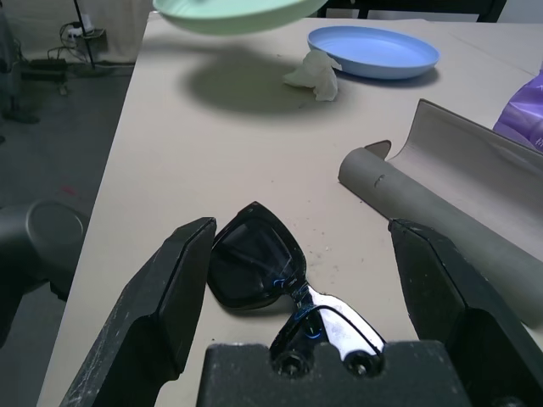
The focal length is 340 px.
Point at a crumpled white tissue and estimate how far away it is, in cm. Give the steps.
Location: (312, 70)
Endpoints: (309, 87), (326, 54)
Size in the image = √((326 − 309)² + (87 − 54)²) = 37 px
Physical size ≈ 4.0 cm
Depth = focal length × physical size / size in the image = 340 × 4.0 / 37 = 36.8 cm
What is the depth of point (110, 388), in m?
0.064
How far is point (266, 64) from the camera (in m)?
0.451
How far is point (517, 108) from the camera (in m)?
0.309
